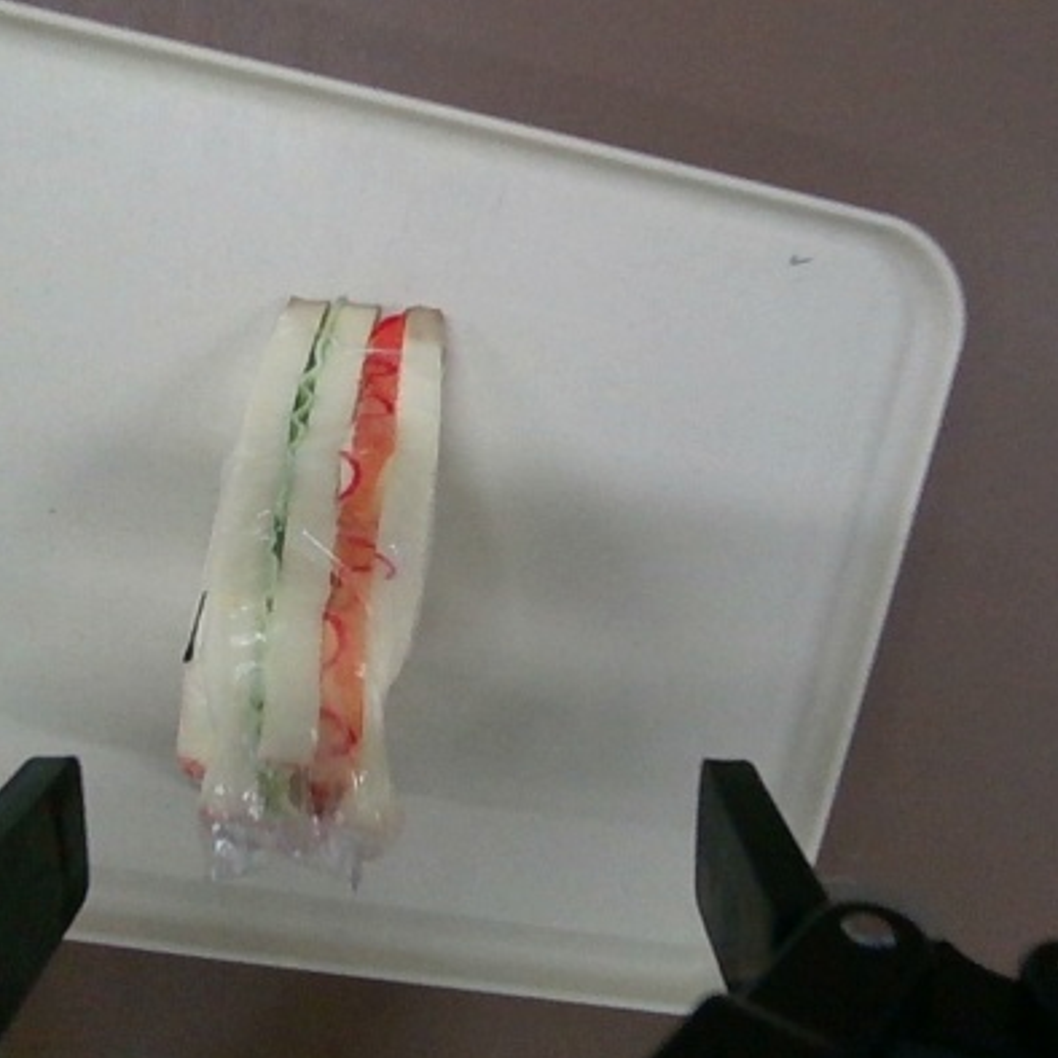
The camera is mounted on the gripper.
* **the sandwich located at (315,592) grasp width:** 2.0 inches.
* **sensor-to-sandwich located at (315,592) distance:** 9.1 inches.
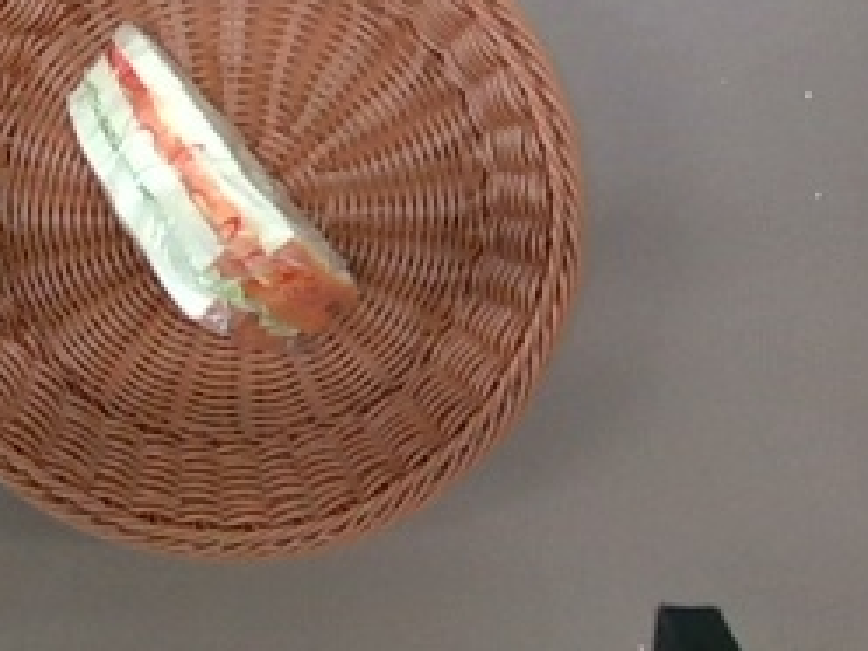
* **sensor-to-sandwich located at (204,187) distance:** 19.8 inches.
